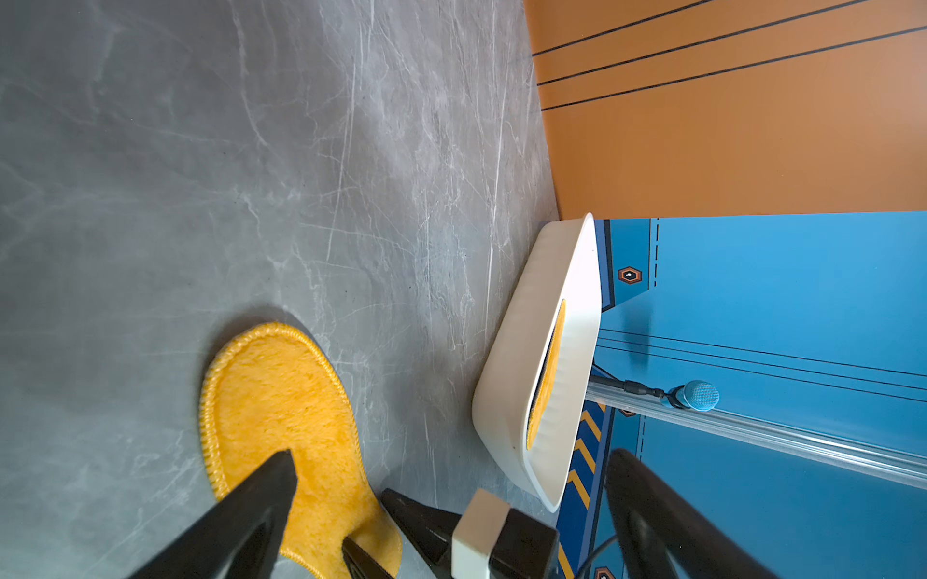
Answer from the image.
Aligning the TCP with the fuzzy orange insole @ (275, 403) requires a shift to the left.
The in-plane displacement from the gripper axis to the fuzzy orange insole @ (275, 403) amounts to 10 cm left and 4 cm down.
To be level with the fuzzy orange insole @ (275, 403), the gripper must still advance 7 cm.
